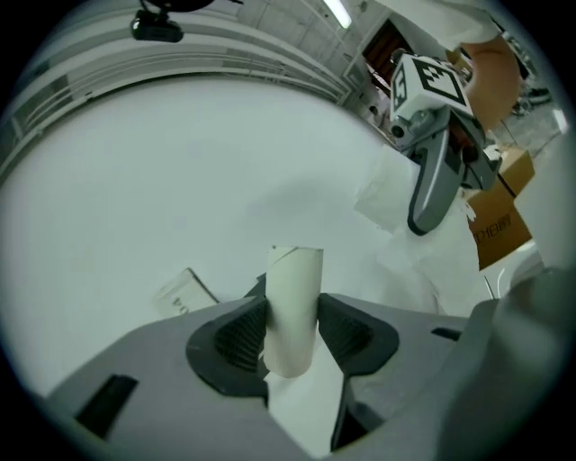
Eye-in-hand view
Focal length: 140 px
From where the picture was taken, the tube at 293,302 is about 0.09 m away.
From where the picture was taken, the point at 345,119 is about 1.10 m away.
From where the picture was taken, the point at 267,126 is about 0.52 m away.
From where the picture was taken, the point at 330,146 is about 0.67 m away.
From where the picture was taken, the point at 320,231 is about 0.35 m away.
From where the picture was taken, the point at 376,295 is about 0.32 m away.
